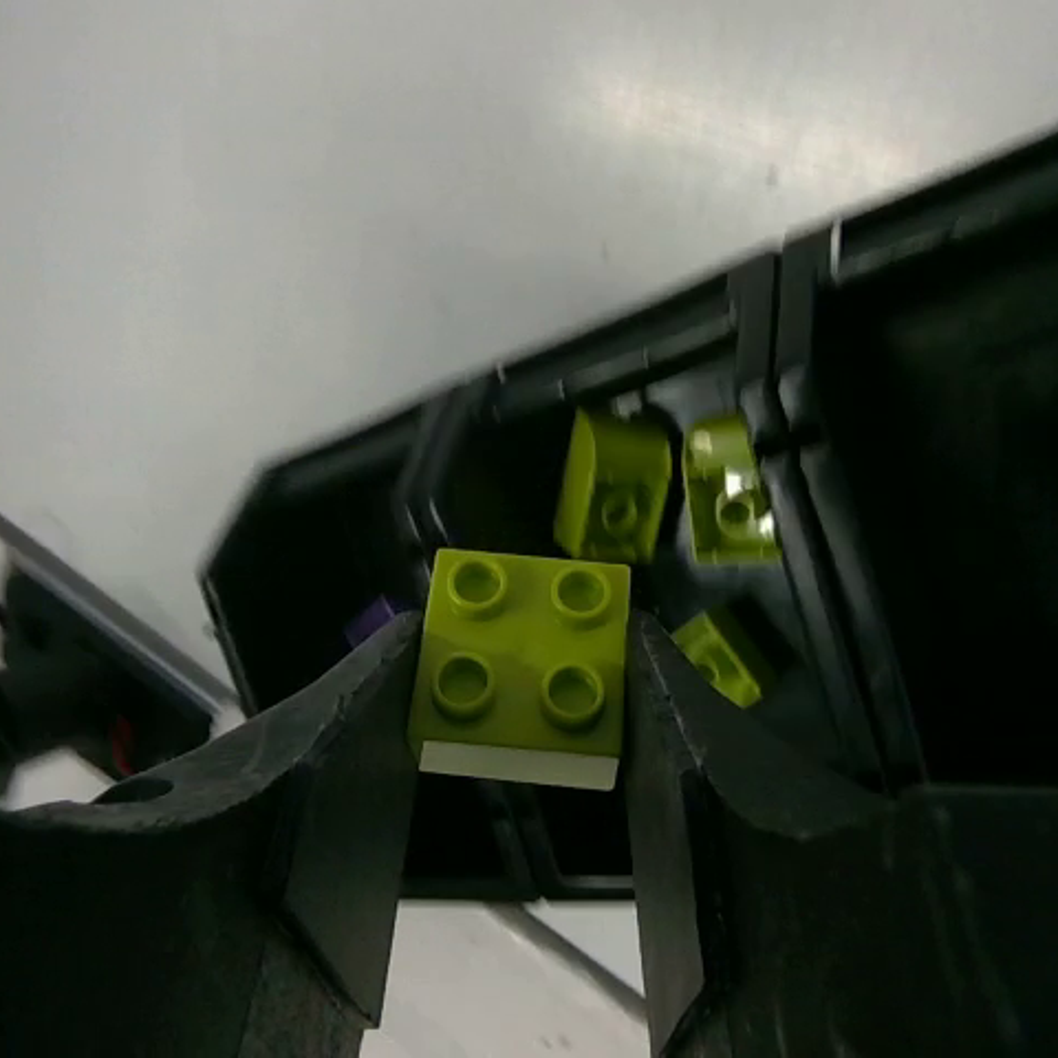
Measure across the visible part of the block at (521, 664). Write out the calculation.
Physical span ~ 3.3 cm
Edges: (511, 778), (532, 559)
Apparent span = sqrt((532 - 511)**2 + (778 - 559)**2) = 220 px
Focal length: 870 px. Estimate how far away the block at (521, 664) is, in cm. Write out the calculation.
Depth = focal length * physical span / apparent span = 870 * 3.3 / 220 = 13.1 cm
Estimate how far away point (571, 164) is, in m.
0.309
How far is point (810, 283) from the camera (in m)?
0.227
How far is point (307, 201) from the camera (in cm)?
37.7
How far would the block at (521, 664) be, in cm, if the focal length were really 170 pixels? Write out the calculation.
Depth = focal length * physical span / apparent span = 170 * 3.3 / 220 = 2.5 cm
